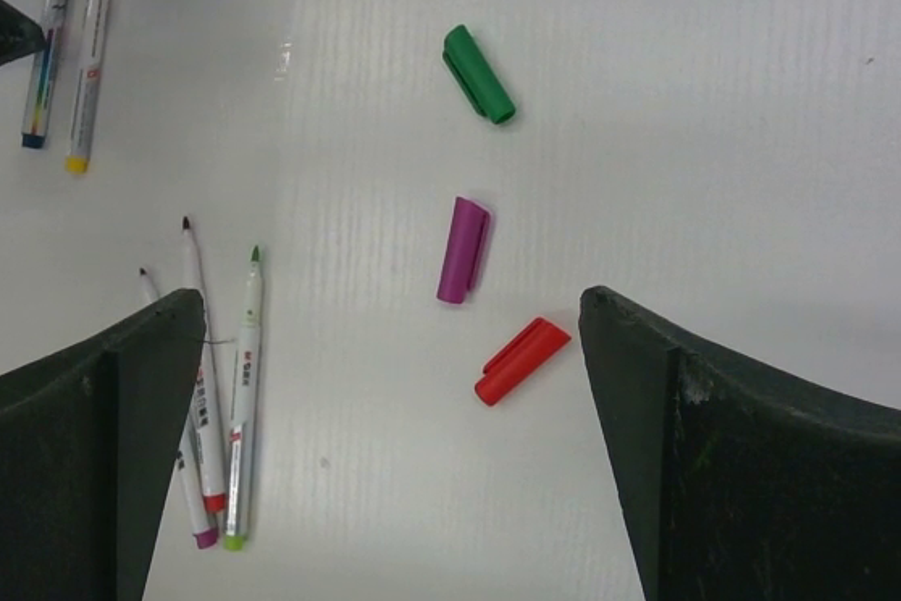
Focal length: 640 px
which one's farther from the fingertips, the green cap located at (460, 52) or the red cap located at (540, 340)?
The green cap
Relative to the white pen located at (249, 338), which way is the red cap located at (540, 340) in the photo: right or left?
Right
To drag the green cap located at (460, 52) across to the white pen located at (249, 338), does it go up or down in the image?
Down
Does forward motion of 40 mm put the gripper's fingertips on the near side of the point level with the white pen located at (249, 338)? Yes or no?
Yes
